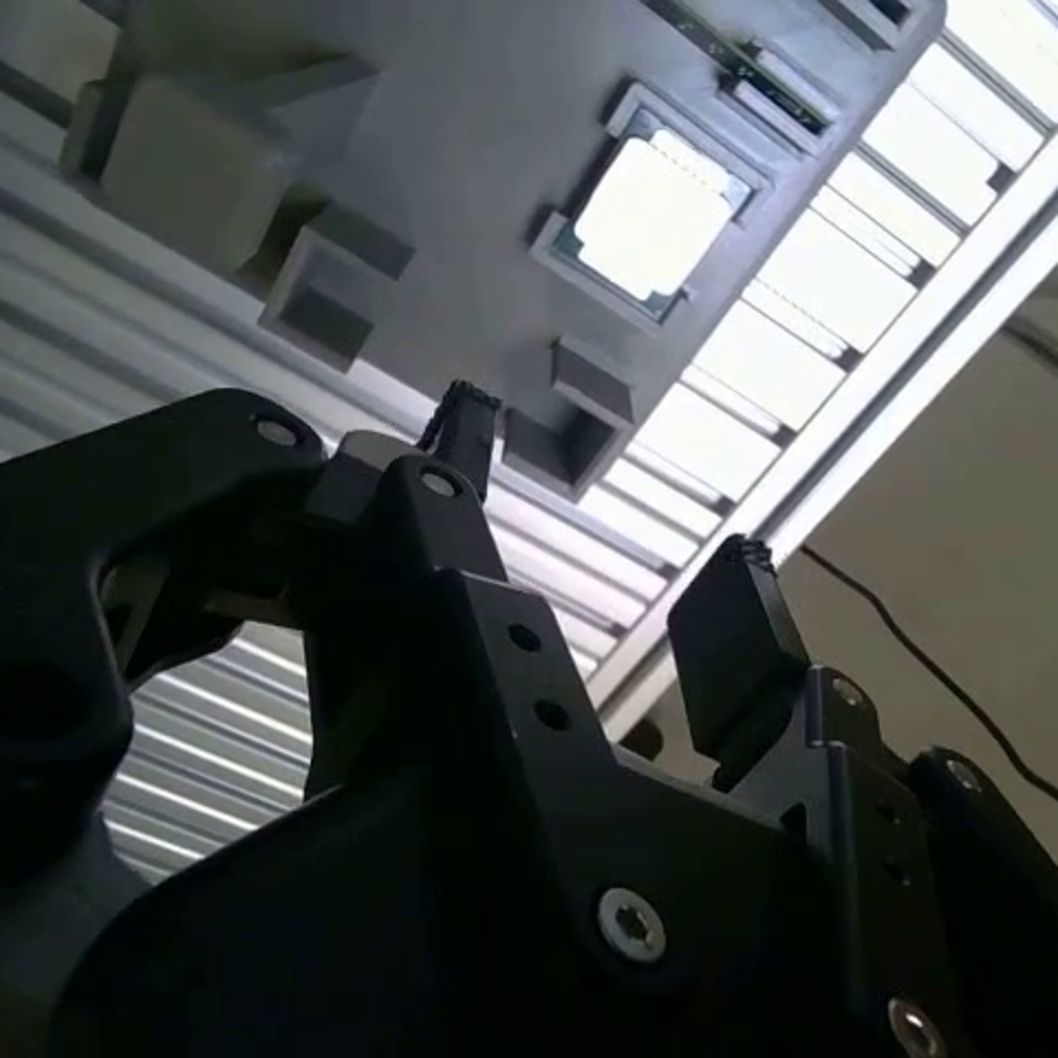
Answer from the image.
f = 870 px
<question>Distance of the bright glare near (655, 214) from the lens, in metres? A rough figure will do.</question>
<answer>I'd estimate 0.29 m.</answer>
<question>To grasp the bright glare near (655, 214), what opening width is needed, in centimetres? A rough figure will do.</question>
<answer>It measures about 4 cm.</answer>
